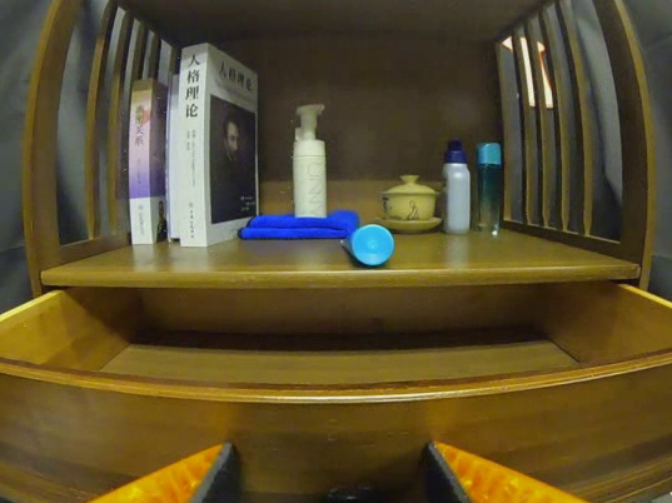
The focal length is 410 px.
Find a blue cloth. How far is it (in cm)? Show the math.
Location: (275, 224)
Opposite edges: (244, 227), (359, 224)
Span in pixels = sqrt((359 - 244)^2 + (227 - 224)^2) = 115 px
Physical span: about 14.2 cm
Depth = focal length * physical span / span in pixels = 410 * 14.2 / 115 = 50.6 cm
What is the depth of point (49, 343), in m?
0.273
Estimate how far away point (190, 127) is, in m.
0.408
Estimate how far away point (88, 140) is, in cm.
37.0
